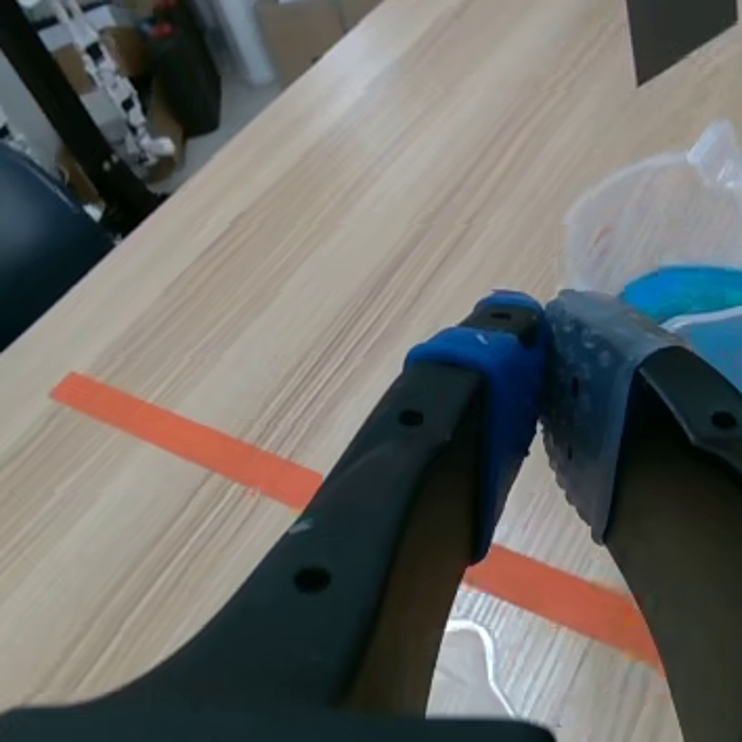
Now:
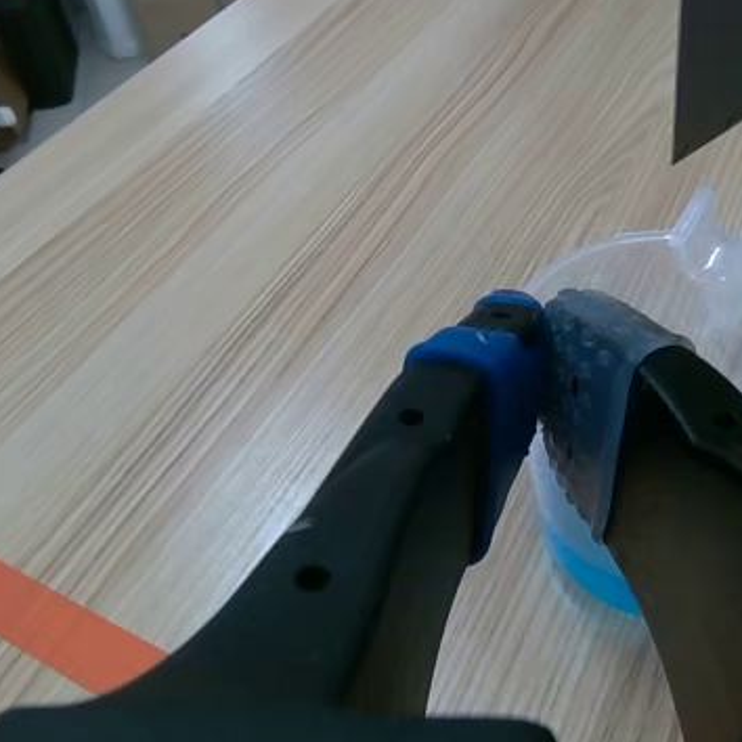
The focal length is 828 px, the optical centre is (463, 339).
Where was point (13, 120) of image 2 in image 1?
[172, 149]
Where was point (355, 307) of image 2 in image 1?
[468, 248]
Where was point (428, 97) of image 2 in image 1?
[522, 82]
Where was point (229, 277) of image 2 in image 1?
[371, 235]
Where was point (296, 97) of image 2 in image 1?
[415, 94]
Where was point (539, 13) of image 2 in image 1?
[616, 1]
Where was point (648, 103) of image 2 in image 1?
[708, 68]
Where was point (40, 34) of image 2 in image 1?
[189, 71]
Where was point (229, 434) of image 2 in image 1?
[379, 343]
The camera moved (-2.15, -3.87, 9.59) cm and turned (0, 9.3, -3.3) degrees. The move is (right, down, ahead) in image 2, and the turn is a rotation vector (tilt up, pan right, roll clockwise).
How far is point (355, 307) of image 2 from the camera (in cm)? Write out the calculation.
Same point in image 1: (468, 248)
Lens distortion: small
With the camera's turn undone = (468, 248) rotated by (0, -9.3, 3.3) degrees = (338, 243)
Disparity in y = 243 − 307 = -64 px
Pixels from centre = 243 − 339 = -96 px
Depth = (focal length × move down − pixels from centre × move ahead) / disparity = (828 × (-3.87) − (-96) × 9.59) / (-64) = (-3204.36 − (-920.64)) / (-64) = -2283.72 / (-64) = 35.7 cm
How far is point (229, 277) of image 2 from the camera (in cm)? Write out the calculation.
Same point in image 1: (371, 235)
Lens distortion: small
With the camera's turn undone = (371, 235) rotated by (0, -9.3, 3.3) degrees = (238, 222)
Disparity in y = 222 − 277 = -55 px
Pixels from centre = 222 − 339 = -117 px
Depth = (focal length × move down − pixels from centre × move ahead) / disparity = (828 × (-3.87) − (-117) × 9.59) / (-55) = (-3204.36 − (-1122.03)) / (-55) = -2082.33 / (-55) = 37.9 cm
